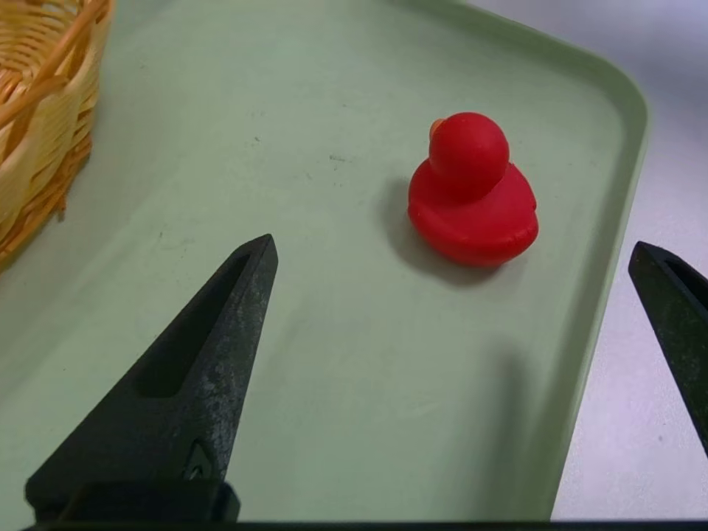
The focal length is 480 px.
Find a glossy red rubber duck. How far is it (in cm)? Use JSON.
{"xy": [472, 194], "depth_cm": 15.8}
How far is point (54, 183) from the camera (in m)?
0.162
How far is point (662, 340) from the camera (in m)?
0.108
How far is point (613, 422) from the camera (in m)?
0.154
